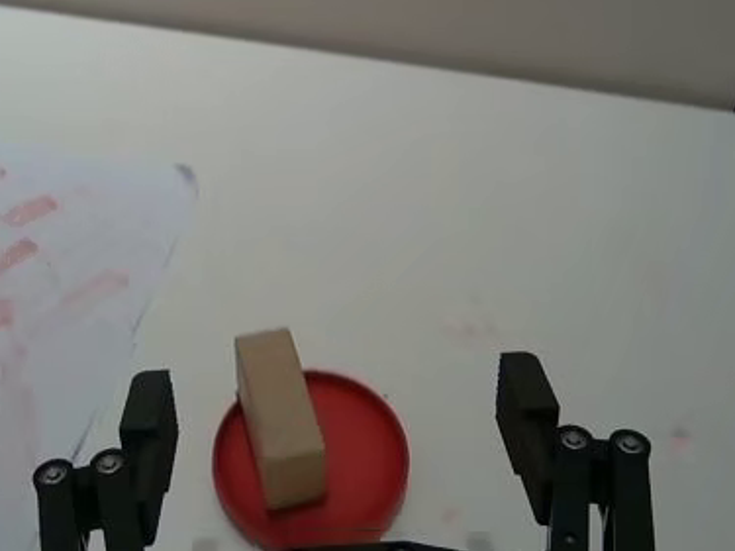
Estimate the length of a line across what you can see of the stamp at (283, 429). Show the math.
True size ≈ 5.4 cm
Opposite edges: (258, 332), (303, 505)
Apparent size = √((303 − 258)² + (505 − 332)²) = 179 px
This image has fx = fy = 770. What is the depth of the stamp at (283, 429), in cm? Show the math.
Depth = focal length × true size / apparent size = 770 × 5.4 / 179 = 23.2 cm
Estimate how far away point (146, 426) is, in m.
0.15
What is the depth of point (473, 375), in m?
0.29
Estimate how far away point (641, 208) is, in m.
0.36
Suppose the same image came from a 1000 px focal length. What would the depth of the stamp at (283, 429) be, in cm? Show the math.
Depth = focal length × true size / apparent size = 1000 × 5.4 / 179 = 30.2 cm
